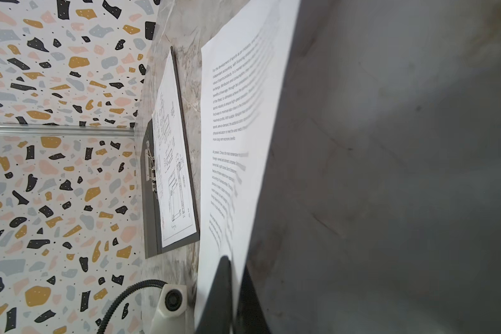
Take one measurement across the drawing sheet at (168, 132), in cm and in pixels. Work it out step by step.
True size ≈ 29.8 cm
Edges: (163, 73), (179, 239)
Size in pixels = √((179 − 163)² + (239 − 73)²) = 167 px
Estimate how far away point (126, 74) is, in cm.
70.4
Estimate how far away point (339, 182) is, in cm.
10.5
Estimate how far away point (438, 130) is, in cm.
7.3
